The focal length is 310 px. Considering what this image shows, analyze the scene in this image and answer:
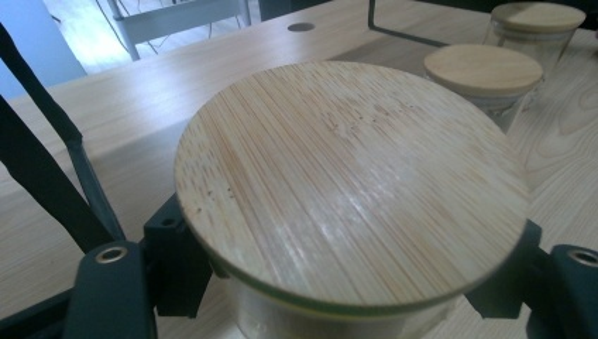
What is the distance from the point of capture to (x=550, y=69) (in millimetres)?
280

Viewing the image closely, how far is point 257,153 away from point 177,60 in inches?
17.86

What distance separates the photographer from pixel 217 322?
6.71 inches

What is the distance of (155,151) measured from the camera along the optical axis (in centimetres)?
29.3

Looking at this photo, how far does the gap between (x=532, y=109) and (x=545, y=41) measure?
71mm

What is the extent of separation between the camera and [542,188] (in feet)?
0.736

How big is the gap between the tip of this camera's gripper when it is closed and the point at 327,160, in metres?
0.037

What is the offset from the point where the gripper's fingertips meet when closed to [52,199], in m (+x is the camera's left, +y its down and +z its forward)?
(0.121, 0.006, 0.024)

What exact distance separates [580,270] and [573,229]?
17.6cm

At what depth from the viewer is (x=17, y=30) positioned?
1279 millimetres

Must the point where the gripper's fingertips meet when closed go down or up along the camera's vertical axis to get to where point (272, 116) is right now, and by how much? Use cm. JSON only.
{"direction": "up", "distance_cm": 2.3}

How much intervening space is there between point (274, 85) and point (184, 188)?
4.9 centimetres

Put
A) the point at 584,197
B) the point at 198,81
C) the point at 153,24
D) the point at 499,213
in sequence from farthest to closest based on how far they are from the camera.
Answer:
the point at 153,24 > the point at 198,81 > the point at 584,197 > the point at 499,213

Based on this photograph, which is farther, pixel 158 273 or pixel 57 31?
pixel 57 31

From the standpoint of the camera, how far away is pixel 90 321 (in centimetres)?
5.5

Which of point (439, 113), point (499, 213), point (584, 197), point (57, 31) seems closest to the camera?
point (499, 213)

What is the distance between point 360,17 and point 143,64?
0.380 m

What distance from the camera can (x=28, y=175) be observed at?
12.8 centimetres

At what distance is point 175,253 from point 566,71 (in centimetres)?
45.7

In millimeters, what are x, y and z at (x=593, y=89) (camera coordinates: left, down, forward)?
(-307, -83, 317)

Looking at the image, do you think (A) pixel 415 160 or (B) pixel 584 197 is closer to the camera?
(A) pixel 415 160

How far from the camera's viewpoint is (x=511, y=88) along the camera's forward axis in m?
0.170

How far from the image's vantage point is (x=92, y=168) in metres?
0.281

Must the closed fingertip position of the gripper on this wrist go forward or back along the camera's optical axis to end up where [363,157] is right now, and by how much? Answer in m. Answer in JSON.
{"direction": "back", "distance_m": 0.035}

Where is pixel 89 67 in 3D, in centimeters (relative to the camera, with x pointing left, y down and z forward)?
(148.6, -72.8, 215.7)

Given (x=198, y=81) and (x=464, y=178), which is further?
(x=198, y=81)

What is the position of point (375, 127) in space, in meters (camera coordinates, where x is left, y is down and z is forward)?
(-0.022, -0.012, 0.087)
